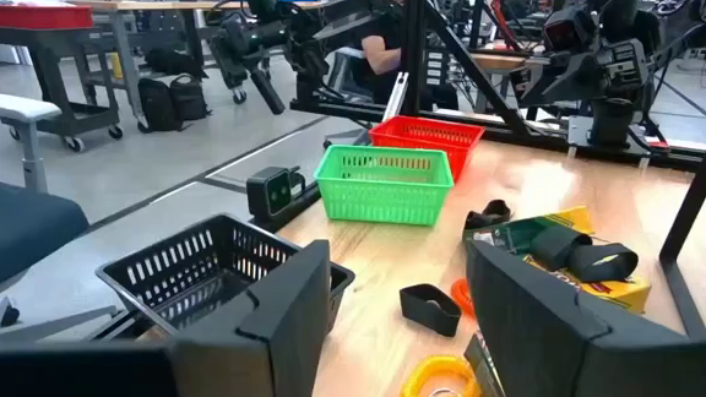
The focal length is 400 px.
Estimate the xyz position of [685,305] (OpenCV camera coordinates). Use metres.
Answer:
(0.290, 0.094, 0.337)

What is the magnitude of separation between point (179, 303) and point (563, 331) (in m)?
0.332

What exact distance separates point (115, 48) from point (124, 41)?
0.303ft

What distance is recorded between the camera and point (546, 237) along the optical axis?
34.1cm

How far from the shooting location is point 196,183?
252.1cm

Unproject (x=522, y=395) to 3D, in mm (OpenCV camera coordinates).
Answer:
(34, 39, 78)

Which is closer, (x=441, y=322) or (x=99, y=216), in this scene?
(x=441, y=322)

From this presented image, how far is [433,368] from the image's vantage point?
28.2 centimetres

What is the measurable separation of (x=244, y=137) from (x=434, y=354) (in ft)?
10.648

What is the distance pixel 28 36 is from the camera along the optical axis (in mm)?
2580

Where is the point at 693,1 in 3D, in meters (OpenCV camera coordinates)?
(0.510, -0.295, 0.569)

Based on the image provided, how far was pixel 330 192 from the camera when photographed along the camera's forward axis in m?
0.444

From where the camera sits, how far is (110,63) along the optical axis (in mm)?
3323

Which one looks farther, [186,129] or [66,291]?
[186,129]

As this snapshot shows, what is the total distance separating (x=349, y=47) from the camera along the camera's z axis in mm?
916

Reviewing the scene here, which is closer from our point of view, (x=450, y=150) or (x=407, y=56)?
(x=450, y=150)

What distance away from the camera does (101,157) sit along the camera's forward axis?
2.913 m

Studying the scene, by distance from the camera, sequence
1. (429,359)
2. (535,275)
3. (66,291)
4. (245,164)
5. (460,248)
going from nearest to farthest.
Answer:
1. (535,275)
2. (429,359)
3. (460,248)
4. (66,291)
5. (245,164)

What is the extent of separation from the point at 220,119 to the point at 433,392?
3870 mm

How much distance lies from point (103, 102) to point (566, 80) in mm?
3977

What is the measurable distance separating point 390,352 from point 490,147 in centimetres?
50.5

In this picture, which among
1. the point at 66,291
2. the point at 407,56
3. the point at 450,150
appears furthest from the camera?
the point at 66,291

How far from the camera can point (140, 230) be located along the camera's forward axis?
6.540 feet
